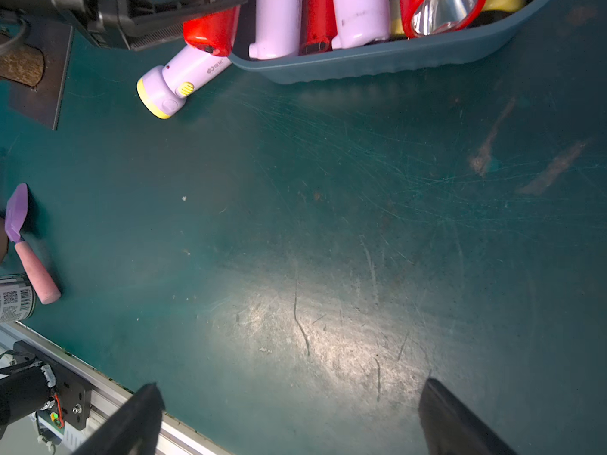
In the gripper's frame, what is the left/right and up/down move toward the red flashlight at (211, 32), in metres? 0.051 meters left; 0.122 meters up
In the direction the gripper is pointing, how far off is the red flashlight at (211, 32), in metres? around 0.188 meters
